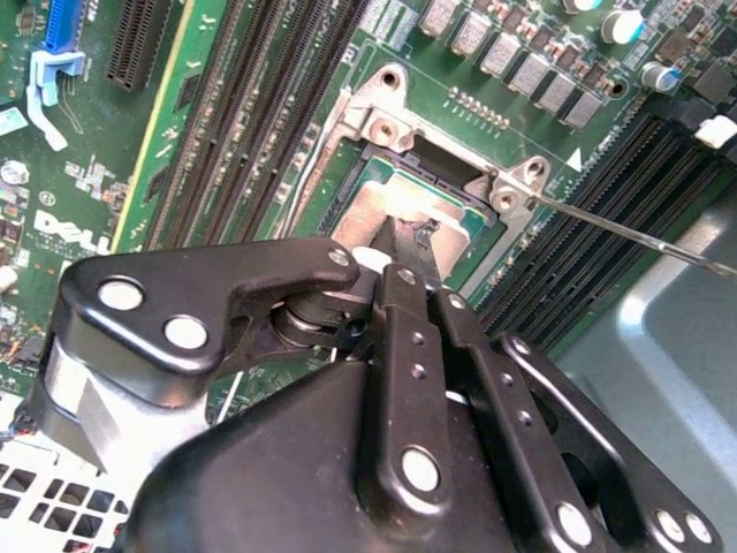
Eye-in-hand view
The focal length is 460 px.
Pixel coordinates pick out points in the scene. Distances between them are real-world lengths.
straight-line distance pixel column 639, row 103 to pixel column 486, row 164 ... 5.1 cm
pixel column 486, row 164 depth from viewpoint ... 14.3 cm
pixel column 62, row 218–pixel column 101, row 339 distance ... 11.9 cm
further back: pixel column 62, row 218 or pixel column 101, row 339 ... pixel column 62, row 218
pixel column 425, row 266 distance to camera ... 13.3 cm
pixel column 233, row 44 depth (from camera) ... 12.8 cm
